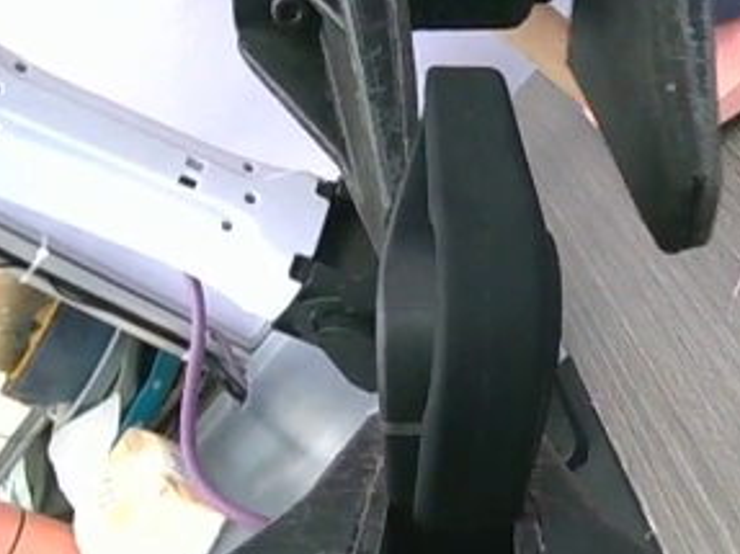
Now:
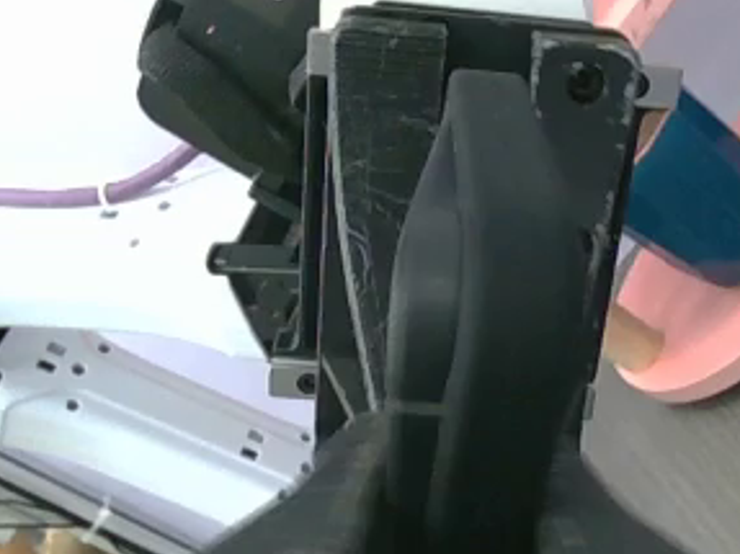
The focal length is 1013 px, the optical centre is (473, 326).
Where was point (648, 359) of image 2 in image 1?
hidden
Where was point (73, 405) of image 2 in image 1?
out of view
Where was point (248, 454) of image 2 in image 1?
[187, 183]
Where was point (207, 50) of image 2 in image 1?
moved
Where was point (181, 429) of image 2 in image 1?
[116, 153]
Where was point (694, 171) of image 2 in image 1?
out of view
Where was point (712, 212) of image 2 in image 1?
out of view
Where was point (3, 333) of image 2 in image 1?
out of view
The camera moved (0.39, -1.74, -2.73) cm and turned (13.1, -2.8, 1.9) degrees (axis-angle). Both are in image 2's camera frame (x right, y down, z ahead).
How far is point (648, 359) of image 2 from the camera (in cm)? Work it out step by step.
In image 1: hidden, so can't triangulate
Depth by eye ≈ 60.5 cm
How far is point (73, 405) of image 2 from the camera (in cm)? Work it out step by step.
In image 1: out of view, so can't triangulate
Depth by eye ≈ 47.7 cm
